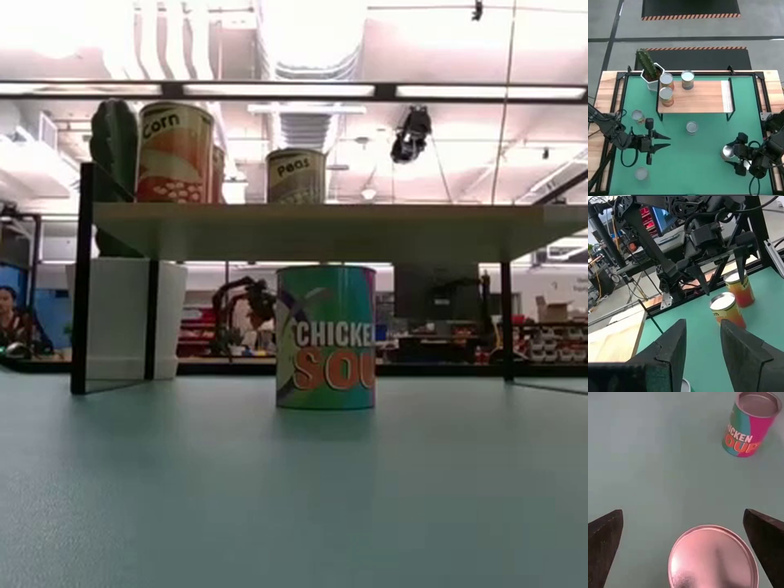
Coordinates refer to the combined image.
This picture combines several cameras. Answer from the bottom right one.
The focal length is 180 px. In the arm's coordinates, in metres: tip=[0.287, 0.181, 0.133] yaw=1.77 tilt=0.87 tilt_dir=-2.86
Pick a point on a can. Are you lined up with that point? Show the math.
Can: at (711, 558)
Spot straight below the gripper: (688, 538)
Offset right in the picture: about 0.018 m
Offset up in the picture: about -0.017 m
Picture right, in the arm's axes = (cos(yaw), sin(yaw)) = (cos(1.77), sin(1.77)) = (-0.198, 0.980)
Picture up, in the arm's axes = (-sin(yaw), cos(yaw)) = (-0.980, -0.198)
Move = offset right * picture right + offset up * picture up = 0.018 * (-0.198, 0.980) + (-0.017) * (-0.980, -0.198) = (0.013, 0.021) m
Goal = tip + move = (0.287, 0.181) + (0.013, 0.021) = (0.300, 0.202) m
Length of the move = sqrt(0.013^2 + 0.021^2) = 0.025 m
Lined up (within 0.02 m)? 0.025 >= 0.02, so no
